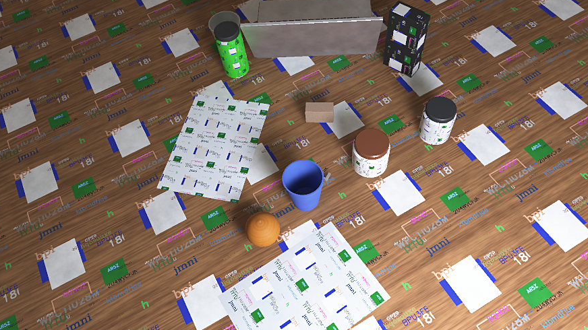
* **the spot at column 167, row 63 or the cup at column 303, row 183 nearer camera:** cup at column 303, row 183
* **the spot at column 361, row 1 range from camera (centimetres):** 139
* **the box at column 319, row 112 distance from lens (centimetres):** 115
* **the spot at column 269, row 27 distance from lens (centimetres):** 112
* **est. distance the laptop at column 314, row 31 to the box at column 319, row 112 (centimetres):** 20
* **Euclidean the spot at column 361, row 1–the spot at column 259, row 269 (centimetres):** 86
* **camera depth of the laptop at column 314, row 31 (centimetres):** 114
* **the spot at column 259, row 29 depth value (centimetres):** 113
